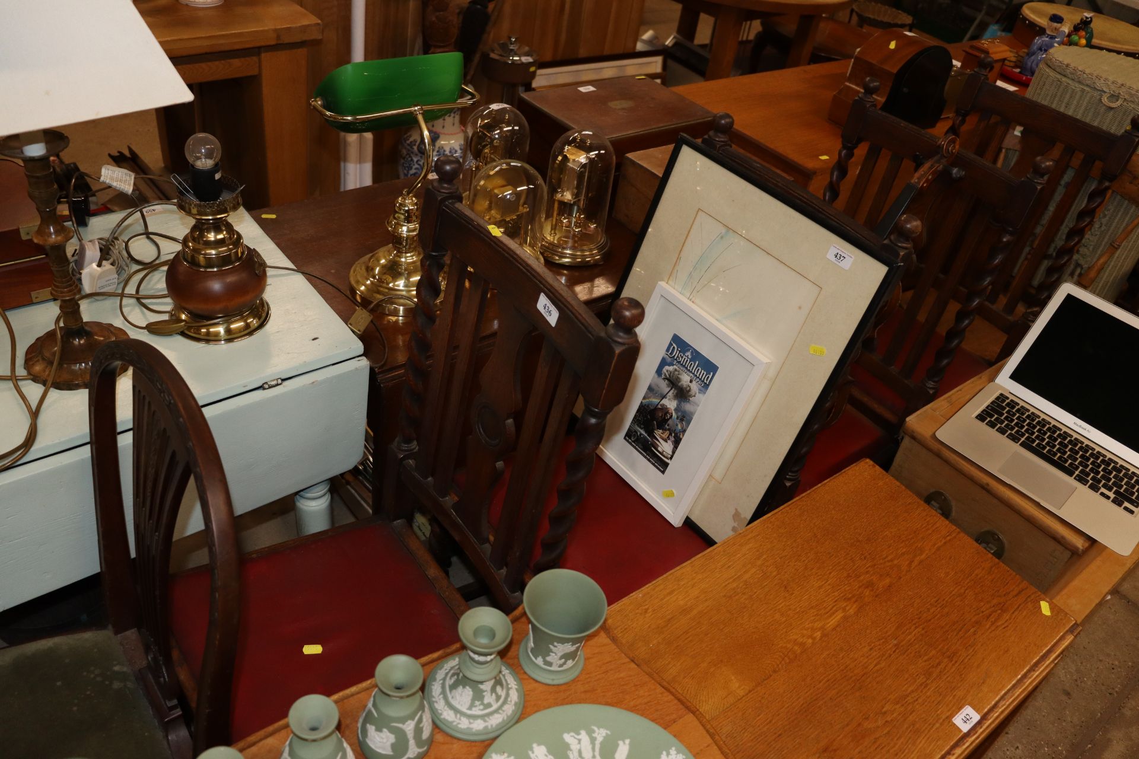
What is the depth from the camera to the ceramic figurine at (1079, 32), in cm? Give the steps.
Edges: (1086, 12), (1086, 47)
True size across the view ~ 11.1 cm
Size in pixels = 47 - 12 = 35 px
Focal length ~ 880 px
Distance = focal length * true size / size in pixels = 880 * 11.1 / 35 = 279.1 cm
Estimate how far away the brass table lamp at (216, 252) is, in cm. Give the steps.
Edges: (207, 133), (220, 342)
True size across the view ~ 31.7 cm
Size in pixels = sqrt((220 - 207)**2 + (342 - 133)**2) = 209 px
Distance = focal length * true size / size in pixels = 880 * 31.7 / 209 = 133.5 cm
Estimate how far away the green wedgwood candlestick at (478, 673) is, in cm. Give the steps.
Edges: (474, 608), (474, 741)
True size across the view ~ 14.0 cm
Size in pixels = 741 - 608 = 133 px
Distance = focal length * true size / size in pixels = 880 * 14.0 / 133 = 92.6 cm
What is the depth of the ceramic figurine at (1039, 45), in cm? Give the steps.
Edges: (1063, 16), (1024, 75)
True size across the view ~ 21.9 cm
Size in pixels = sqrt((1063 - 1024)**2 + (75 - 16)**2) = 71 px
Distance = focal length * true size / size in pixels = 880 * 21.9 / 71 = 271.4 cm
